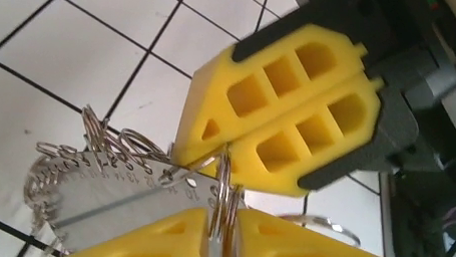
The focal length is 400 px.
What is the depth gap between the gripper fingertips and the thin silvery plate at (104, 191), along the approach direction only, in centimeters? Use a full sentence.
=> Measured along the approach axis, the fingertips are short of the thin silvery plate at (104, 191) by 3.1 cm.
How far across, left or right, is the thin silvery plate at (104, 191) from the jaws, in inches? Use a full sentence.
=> The off-center distance of the thin silvery plate at (104, 191) from the gripper centerline is 1.5 in to the left.
